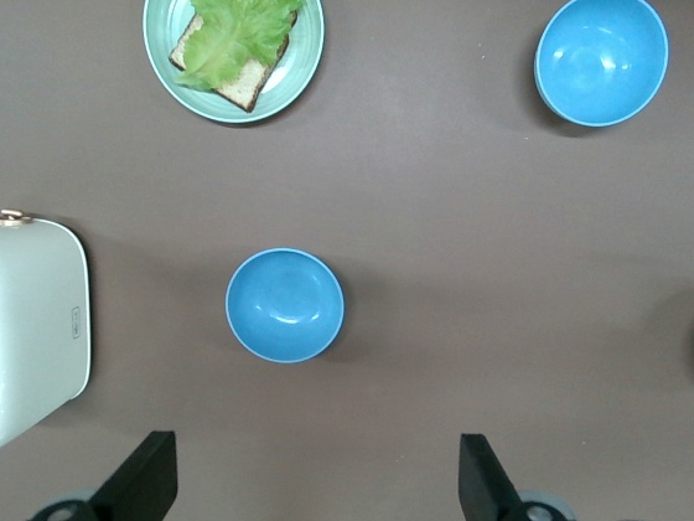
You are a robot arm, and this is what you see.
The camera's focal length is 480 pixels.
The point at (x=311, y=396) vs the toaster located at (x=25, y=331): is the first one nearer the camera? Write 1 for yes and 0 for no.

0

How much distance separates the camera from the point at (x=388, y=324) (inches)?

23.5 in

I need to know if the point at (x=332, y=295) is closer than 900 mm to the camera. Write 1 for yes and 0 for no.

1

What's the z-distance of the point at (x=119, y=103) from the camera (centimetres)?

56.2 cm

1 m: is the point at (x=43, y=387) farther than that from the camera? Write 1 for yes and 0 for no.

0

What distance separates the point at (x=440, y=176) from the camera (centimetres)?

56.1 cm

